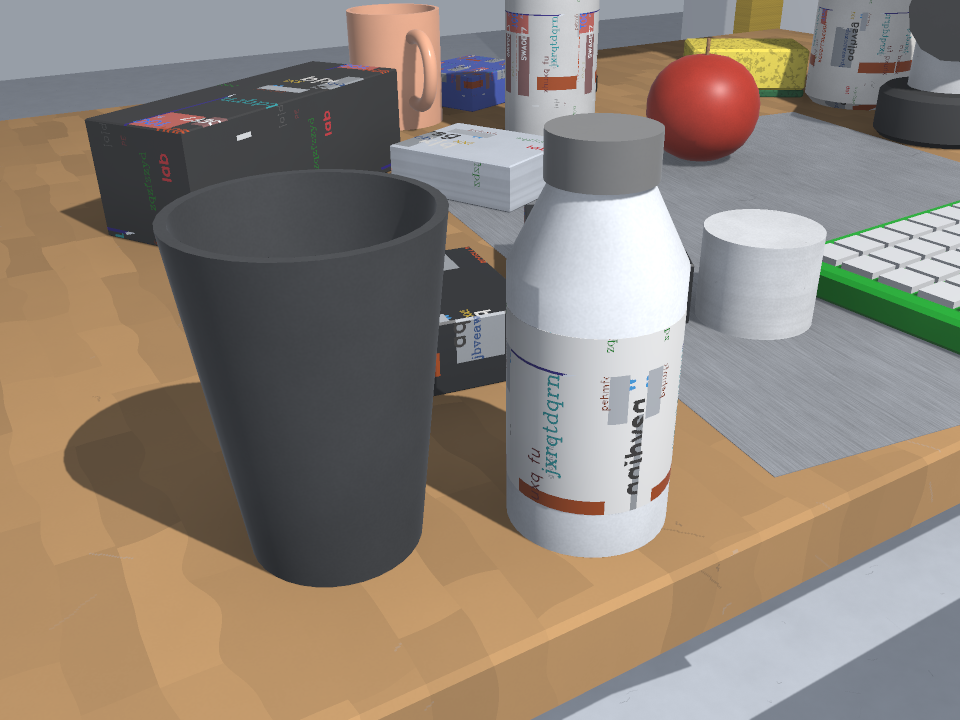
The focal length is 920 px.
Q: What's the camera depth reading for the box at (241, 136)?
A: Measured from the camera, the box at (241, 136) is 48 centimetres away.
Q: Where along the depth axis is the cylinder at (759, 273), counting from the camera?
A: Looking through the camera, the cylinder at (759, 273) is about 37 centimetres away.
Q: Would the surface at (863, 67) be more than 50 centimetres from the camera in this shot? Yes or no?
A: yes
Q: How far into the scene is the bottle at (594, 341), counting from the camera?
A: Measured from the camera, the bottle at (594, 341) is 23 centimetres away.
Q: Determine whether the surface at (420, 29) or the surface at (501, 443) is closer to the camera.
A: When the surface at (420, 29) and the surface at (501, 443) are compared by distance to the camera, the closer is the surface at (501, 443).
Q: I'd like the distance from the camera to the surface at (639, 320).
A: The distance from the camera to the surface at (639, 320) is 23 centimetres.
Q: Which object has the greater depth, the surface at (852, 315) or the surface at (501, 124)?
A: In terms of distance to the camera, between the surface at (852, 315) and the surface at (501, 124) the larger belongs to the surface at (501, 124).
Q: Check: the surface at (665, 341) nearer than 50 centimetres to camera? Yes or no?
A: yes
